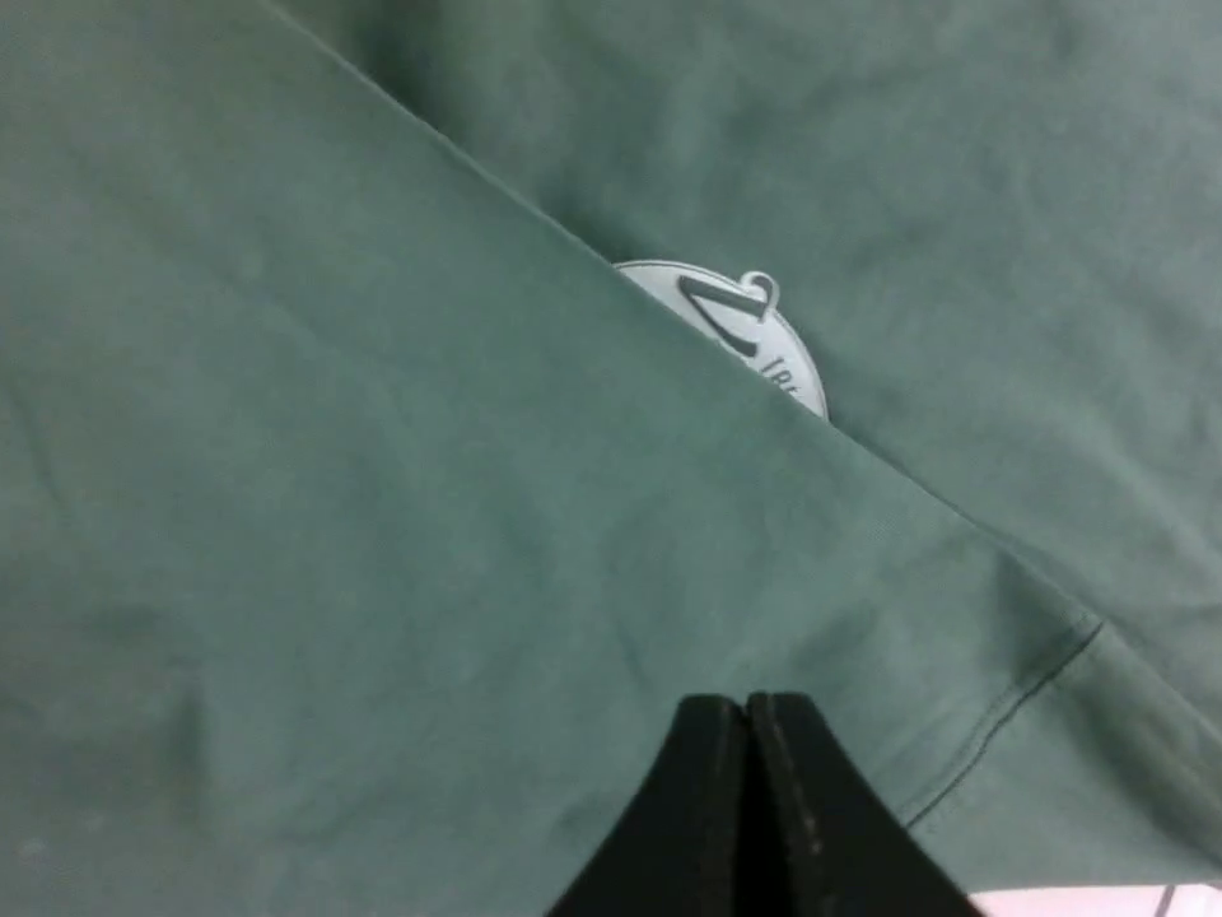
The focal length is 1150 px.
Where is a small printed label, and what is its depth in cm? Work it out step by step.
Pixel: (730, 307)
Endpoints: (720, 343), (768, 277)
Size in pixels = sqrt((768 - 720)^2 + (343 - 277)^2) = 82 px
Actual size ≈ 1.9 cm
Distance = focal length * actual size / size in pixels = 1150 * 1.9 / 82 = 26.6 cm
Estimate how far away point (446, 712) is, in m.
0.252
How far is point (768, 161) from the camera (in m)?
0.264
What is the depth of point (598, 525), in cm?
25.7
